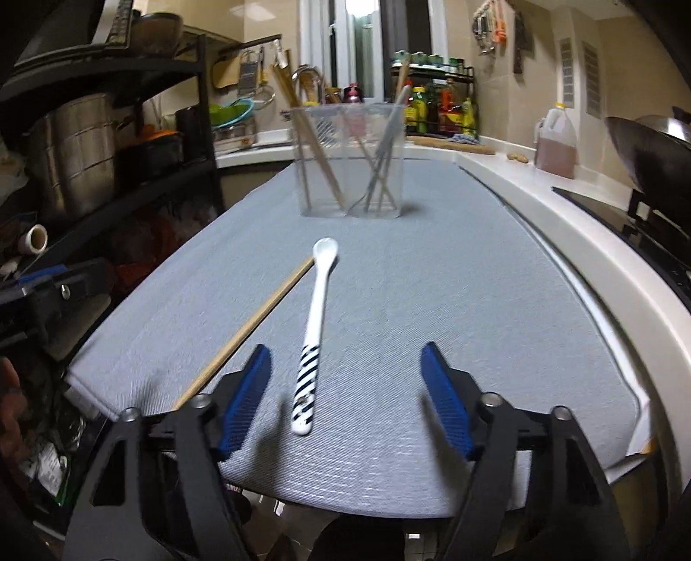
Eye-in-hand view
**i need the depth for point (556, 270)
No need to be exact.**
23 cm

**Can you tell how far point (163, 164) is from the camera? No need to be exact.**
62 cm

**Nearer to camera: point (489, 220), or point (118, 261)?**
Point (489, 220)

